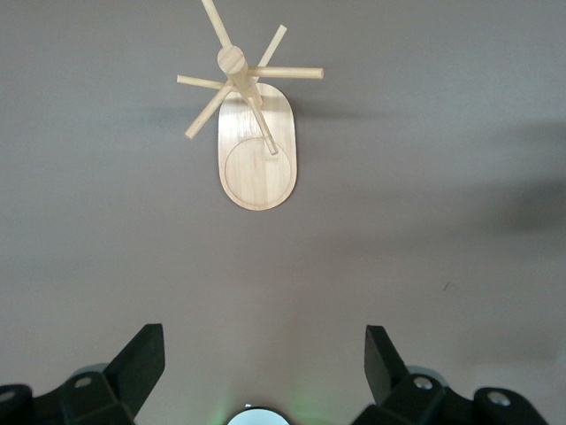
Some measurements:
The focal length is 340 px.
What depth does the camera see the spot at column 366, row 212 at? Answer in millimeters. It's about 635 mm away.
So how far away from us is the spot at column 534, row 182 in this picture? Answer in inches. Roughly 24.8 in from the viewpoint.
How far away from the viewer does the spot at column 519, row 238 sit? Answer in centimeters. It's roughly 64.8 cm from the lens.
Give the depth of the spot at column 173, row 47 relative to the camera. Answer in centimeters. Somewhere near 57.8 cm.
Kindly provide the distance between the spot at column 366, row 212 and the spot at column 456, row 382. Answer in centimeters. That's roughly 41.1 cm.
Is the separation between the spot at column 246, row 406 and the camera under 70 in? Yes.
